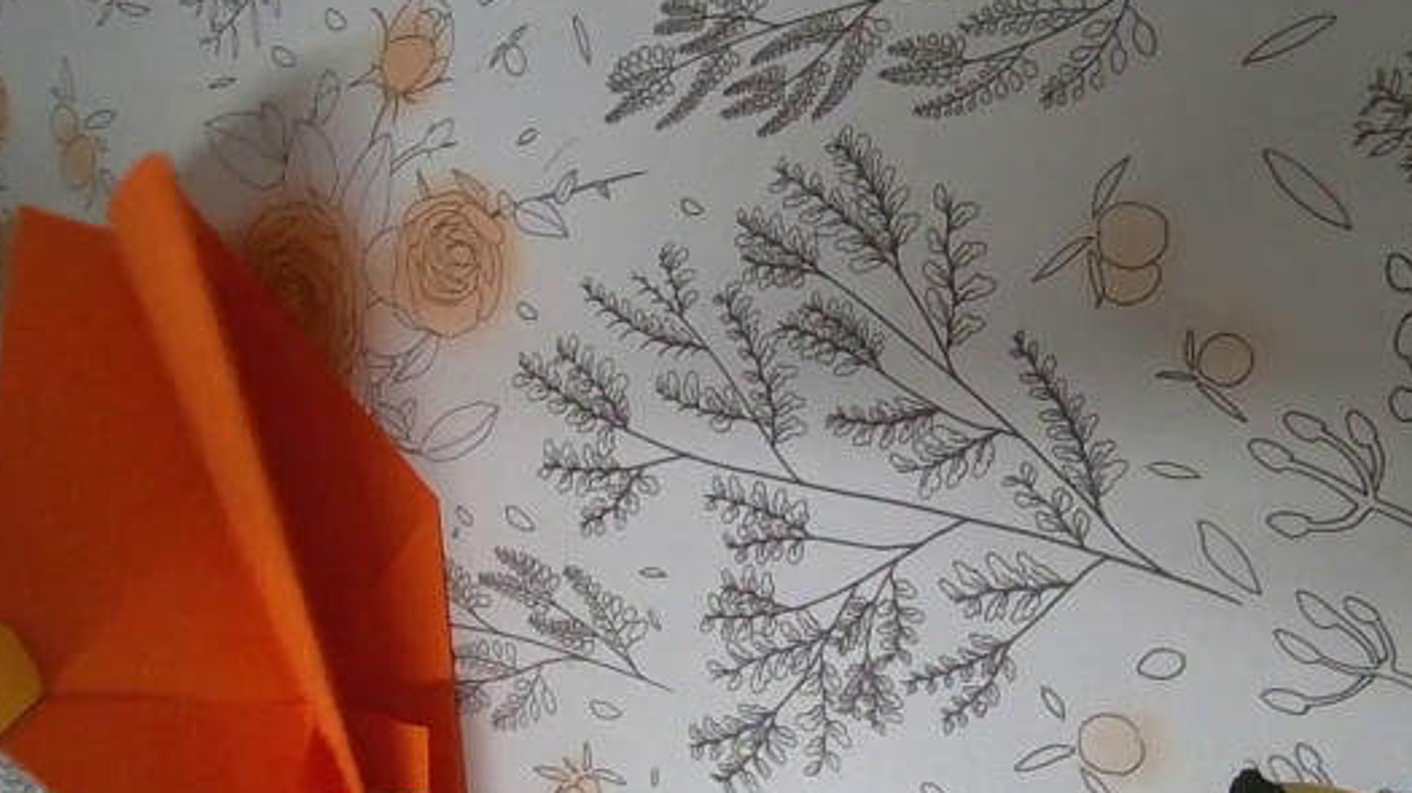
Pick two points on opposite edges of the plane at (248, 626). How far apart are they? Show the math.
Actual size: about 7.4 cm
Opposite edges: (26, 649), (446, 607)
Apparent size = sqrt((446 - 26)^2 + (649 - 607)^2) = 422 px
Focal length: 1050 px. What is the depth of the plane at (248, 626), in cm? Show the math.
Distance = focal length * actual size / apparent size = 1050 * 7.4 / 422 = 18.4 cm
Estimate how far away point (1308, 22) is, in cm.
12.8
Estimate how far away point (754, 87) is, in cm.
16.1
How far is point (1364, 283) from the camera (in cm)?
12.8
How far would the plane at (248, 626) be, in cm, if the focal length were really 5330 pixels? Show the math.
Distance = focal length * actual size / apparent size = 5330 * 7.4 / 422 = 93.5 cm
